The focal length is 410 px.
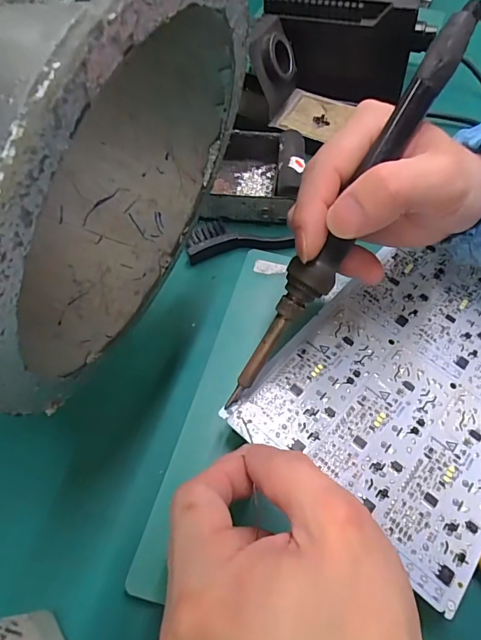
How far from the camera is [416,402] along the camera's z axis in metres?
0.220

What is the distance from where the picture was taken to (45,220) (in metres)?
0.221

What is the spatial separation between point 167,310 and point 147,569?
149 millimetres

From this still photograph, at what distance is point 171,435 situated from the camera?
0.867ft

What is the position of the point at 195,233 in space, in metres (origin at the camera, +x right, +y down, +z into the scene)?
(-0.032, -0.063, 0.310)

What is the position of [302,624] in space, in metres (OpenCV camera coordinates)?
(0.018, 0.089, 0.118)

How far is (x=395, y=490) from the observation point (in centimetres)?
19.5

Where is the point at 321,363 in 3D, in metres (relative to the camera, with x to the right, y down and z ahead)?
(0.046, 0.025, 0.232)

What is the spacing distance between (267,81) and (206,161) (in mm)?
179

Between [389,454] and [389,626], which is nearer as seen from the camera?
[389,626]

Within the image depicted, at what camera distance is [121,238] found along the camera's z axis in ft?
0.787

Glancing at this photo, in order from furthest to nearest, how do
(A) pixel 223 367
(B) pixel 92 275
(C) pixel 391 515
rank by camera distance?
(A) pixel 223 367, (B) pixel 92 275, (C) pixel 391 515

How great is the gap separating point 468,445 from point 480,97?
40.4 centimetres

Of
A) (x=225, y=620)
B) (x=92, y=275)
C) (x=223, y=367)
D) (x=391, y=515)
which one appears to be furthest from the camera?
(x=223, y=367)

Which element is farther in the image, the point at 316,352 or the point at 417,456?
the point at 316,352

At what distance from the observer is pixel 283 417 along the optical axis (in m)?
0.213

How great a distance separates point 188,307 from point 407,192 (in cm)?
16.5

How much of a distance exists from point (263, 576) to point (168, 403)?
15.2 cm

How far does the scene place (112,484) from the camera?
25.2 cm

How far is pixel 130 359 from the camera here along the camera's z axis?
26.3 cm

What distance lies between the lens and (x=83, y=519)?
24.1cm

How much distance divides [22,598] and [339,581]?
176mm
